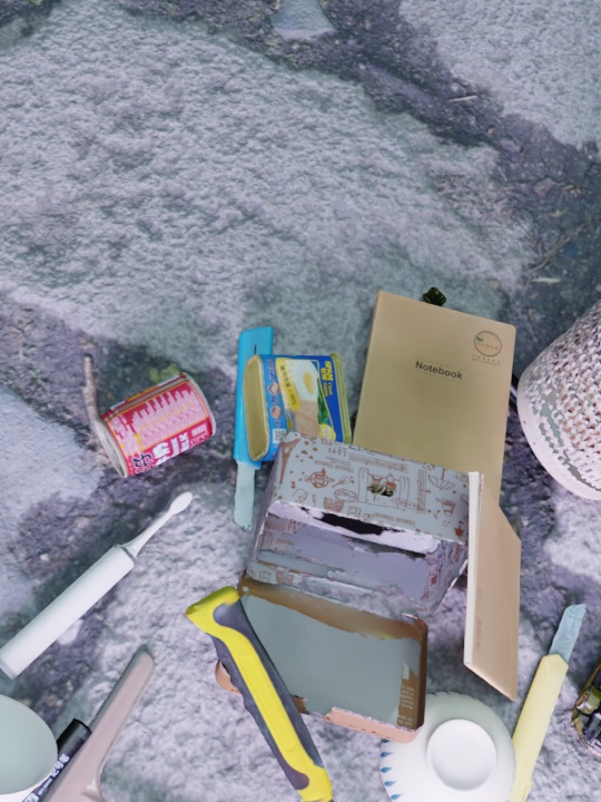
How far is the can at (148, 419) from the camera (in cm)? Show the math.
Edges: (105, 450), (206, 398)
Physical size across the line of sight ~ 10.3 cm
Apparent size = sqrt((206 - 105)**2 + (450 - 398)**2) = 114 px
Focal length ~ 1020 px
Distance = focal length * physical size / apparent size = 1020 * 10.3 / 114 = 92.2 cm
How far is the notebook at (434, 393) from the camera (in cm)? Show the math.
Edges: (454, 310), (426, 463)
Physical size across the line of sight ~ 14.9 cm
Apparent size = sqrt((454 - 426)**2 + (463 - 310)**2) = 156 px
Distance = focal length * physical size / apparent size = 1020 * 14.9 / 156 = 97.4 cm
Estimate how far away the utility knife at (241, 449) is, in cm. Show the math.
Edges: (257, 327), (240, 527)
Physical size across the line of sight ~ 19.1 cm
Apparent size = sqrt((257 - 240)**2 + (527 - 327)**2) = 201 px
Distance = focal length * physical size / apparent size = 1020 * 19.1 / 201 = 96.9 cm
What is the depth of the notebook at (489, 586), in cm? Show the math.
Edges: (494, 492), (490, 686)
Physical size across the line of sight ~ 16.3 cm
Apparent size = sqrt((494 - 490)**2 + (686 - 492)**2) = 194 px
Distance = focal length * physical size / apparent size = 1020 * 16.3 / 194 = 85.7 cm
